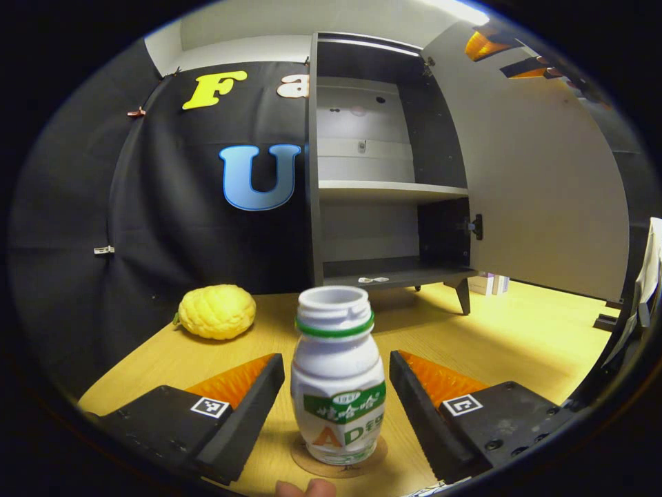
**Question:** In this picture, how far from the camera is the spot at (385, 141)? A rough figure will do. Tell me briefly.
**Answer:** Roughly 650 mm.

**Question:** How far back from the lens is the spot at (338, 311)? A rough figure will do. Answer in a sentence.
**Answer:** It's about 92 mm away.

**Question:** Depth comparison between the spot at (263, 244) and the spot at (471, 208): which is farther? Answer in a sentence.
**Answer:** The spot at (263, 244) is further.

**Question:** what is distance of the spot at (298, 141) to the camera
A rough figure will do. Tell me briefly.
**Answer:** About 746 mm from the camera.

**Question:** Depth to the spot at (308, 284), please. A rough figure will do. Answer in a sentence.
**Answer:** It's 775 mm away.

